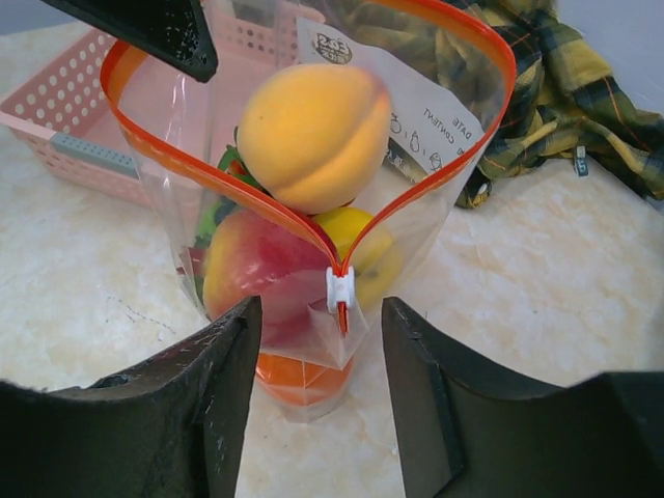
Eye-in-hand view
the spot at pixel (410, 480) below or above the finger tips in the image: below
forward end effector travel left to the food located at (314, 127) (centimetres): 9
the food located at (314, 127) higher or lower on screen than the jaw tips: higher
